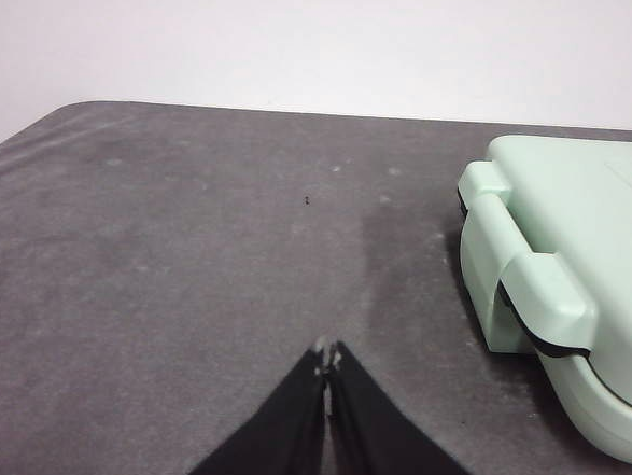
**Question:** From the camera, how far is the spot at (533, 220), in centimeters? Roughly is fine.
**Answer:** I'd estimate 29 centimeters.

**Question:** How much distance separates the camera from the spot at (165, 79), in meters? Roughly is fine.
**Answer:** I'd say 0.69 meters.

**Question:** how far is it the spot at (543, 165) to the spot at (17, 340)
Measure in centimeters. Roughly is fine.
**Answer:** Somewhere around 35 centimeters.

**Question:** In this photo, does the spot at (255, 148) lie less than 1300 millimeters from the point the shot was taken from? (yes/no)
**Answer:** yes

